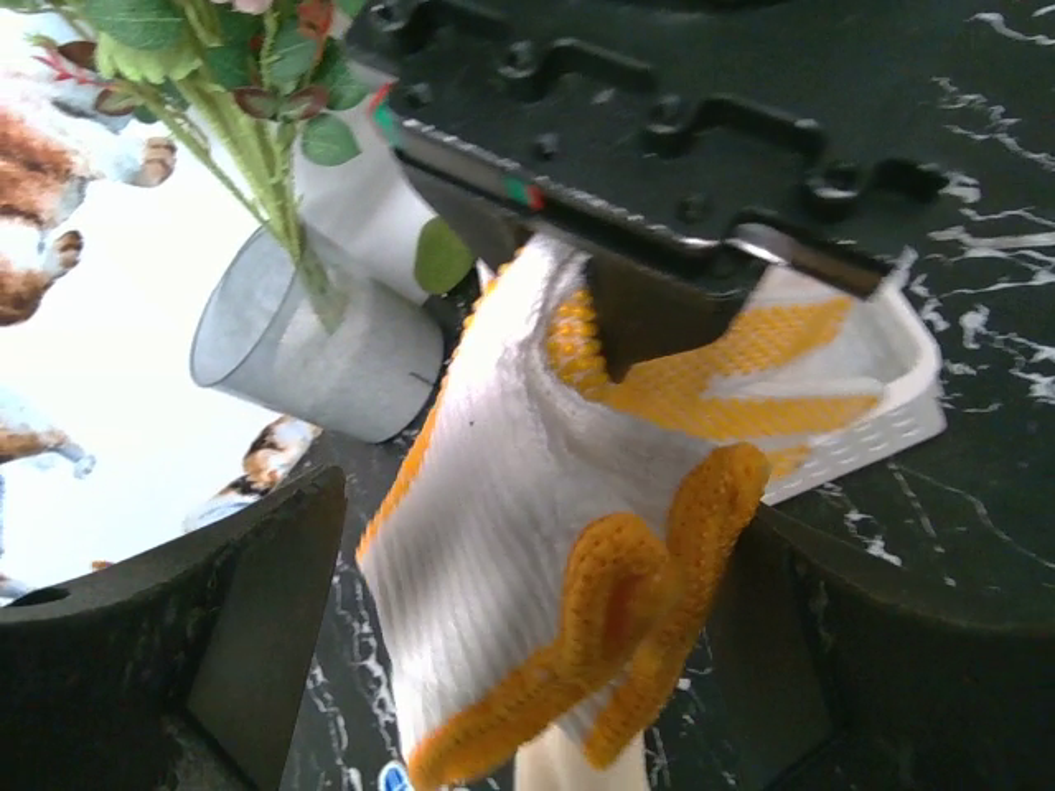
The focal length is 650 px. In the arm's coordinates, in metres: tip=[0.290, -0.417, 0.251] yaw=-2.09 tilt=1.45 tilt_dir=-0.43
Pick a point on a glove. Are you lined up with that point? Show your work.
Glove: pixel (551, 536)
Spot straight below the gripper: (813, 644)
Offset right in the image ≈ 0.032 m (as if seen from straight overhead; perspective puts the point's pixel left of the landing spot)
Offset up in the image ≈ -0.029 m (as if seen from straight overhead; perspective puts the point's pixel above the landing spot)
Image right, in the arm's axes = (cos(yaw), sin(yaw)) = (cos(-2.09), sin(-2.09)) = (-0.496, -0.868)
Image up, in the arm's axes = (-sin(yaw), cos(yaw)) = (0.868, -0.496)
Move = offset right * image right + offset up * image up = 0.032 * (-0.496, -0.868) + (-0.029) * (0.868, -0.496) = (-0.041, -0.013) m
Target = tip + move = (0.290, -0.417) + (-0.041, -0.013) = (0.249, -0.430) m
Length of the move = sqrt((-0.041)^2 + (-0.013)^2) = 0.043 m
Lined up (within 0.02 m)? 0.043 >= 0.02, so no
